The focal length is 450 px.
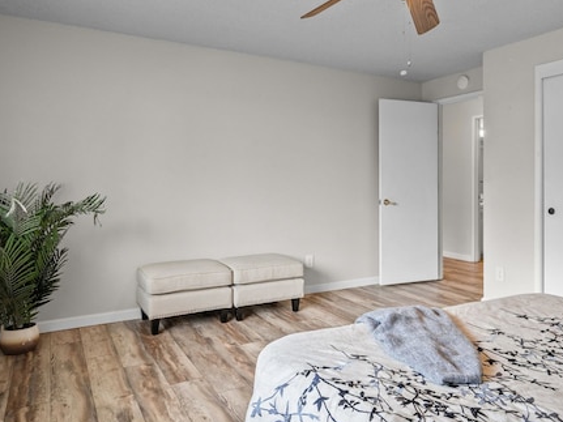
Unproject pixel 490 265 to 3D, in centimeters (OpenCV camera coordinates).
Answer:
(193, 50, 402)

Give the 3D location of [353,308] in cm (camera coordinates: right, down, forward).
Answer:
(67, 89, 410)

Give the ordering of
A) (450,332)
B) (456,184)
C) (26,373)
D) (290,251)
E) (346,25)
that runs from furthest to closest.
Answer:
(456,184) → (290,251) → (346,25) → (26,373) → (450,332)

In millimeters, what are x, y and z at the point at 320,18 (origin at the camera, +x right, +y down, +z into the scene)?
(297, -1442, 3266)

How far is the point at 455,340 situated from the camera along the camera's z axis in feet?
4.65

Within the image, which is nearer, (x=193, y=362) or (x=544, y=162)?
(x=193, y=362)

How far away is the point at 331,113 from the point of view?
15.4 ft

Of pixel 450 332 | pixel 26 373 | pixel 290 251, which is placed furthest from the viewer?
pixel 290 251

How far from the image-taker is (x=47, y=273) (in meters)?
3.34

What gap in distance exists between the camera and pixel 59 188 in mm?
3584

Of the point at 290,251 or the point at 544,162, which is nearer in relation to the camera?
the point at 544,162

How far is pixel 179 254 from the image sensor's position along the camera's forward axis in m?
4.03

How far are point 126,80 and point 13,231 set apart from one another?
1.51 metres

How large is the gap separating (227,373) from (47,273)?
154cm

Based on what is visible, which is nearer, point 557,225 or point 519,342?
point 519,342

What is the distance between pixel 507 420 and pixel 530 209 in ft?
10.2

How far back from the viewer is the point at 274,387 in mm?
1340

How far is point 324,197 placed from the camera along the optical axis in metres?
4.69

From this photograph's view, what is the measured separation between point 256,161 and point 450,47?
2064 millimetres

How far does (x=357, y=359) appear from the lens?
1.39 metres

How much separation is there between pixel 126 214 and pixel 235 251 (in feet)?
3.41

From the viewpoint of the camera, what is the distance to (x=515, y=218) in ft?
12.5

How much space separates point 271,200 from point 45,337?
2.15 m
